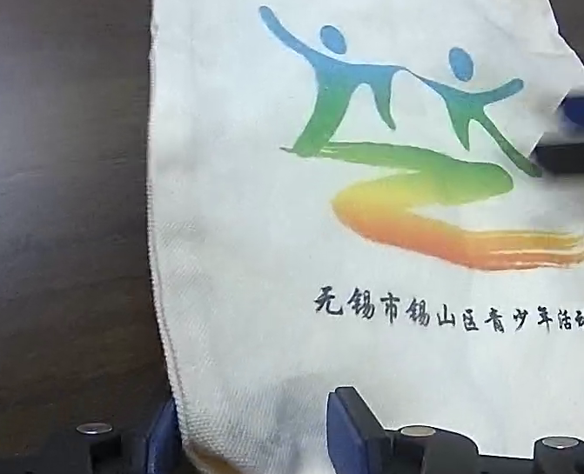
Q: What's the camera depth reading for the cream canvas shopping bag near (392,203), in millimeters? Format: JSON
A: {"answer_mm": 235}
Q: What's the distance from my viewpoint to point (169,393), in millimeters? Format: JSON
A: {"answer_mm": 176}
